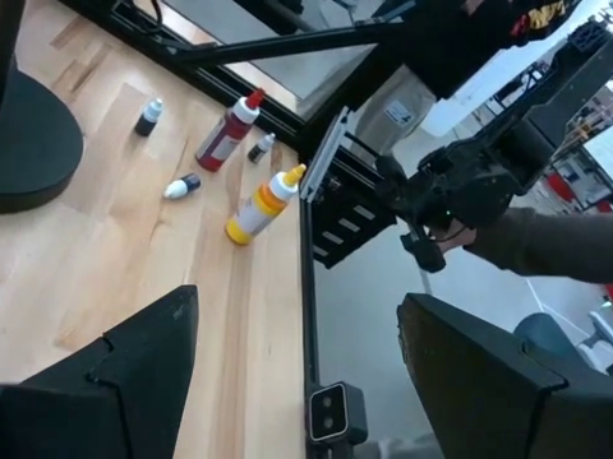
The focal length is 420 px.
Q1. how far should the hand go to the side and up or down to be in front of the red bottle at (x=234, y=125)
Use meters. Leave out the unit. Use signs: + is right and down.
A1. [-0.046, -0.011]

